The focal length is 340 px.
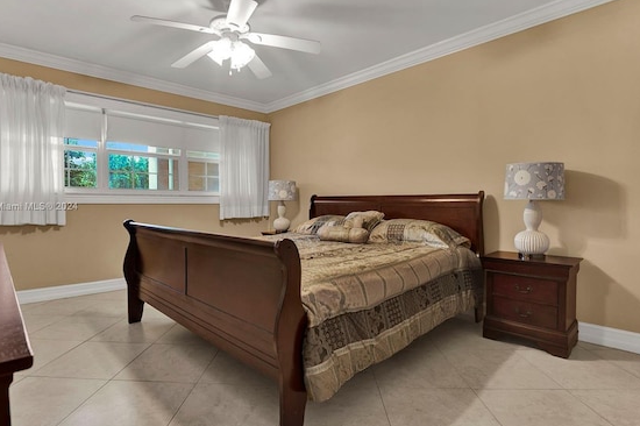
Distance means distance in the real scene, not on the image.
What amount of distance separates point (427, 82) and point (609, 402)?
2.91 m

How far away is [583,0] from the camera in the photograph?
2.69m

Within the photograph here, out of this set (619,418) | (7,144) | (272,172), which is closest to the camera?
(619,418)

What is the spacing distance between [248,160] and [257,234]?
114 centimetres

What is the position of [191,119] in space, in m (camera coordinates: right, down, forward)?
(-1.75, -1.27, 4.53)

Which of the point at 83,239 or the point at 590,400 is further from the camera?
the point at 83,239

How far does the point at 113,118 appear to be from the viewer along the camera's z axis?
394 centimetres

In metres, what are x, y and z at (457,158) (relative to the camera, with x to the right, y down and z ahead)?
(1.33, -0.53, 3.38)

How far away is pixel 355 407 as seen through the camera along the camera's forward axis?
71.8 inches

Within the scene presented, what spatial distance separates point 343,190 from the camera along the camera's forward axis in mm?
4386

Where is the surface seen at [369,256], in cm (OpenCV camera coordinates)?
(35, 31, 245)

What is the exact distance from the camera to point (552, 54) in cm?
286

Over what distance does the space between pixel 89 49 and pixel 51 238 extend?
2006 mm

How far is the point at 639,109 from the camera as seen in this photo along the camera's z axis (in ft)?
8.31

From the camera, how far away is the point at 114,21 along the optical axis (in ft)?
9.23

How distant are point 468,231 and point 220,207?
3.20 meters

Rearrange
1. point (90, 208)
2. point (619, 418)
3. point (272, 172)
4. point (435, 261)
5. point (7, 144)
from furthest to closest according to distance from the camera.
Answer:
point (272, 172)
point (90, 208)
point (7, 144)
point (435, 261)
point (619, 418)

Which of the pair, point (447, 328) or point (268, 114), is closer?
point (447, 328)

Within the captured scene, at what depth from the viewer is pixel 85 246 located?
3.75 meters

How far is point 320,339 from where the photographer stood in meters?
1.58

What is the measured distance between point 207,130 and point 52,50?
6.25ft

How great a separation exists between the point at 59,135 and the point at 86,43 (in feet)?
3.31

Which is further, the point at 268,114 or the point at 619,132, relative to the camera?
the point at 268,114
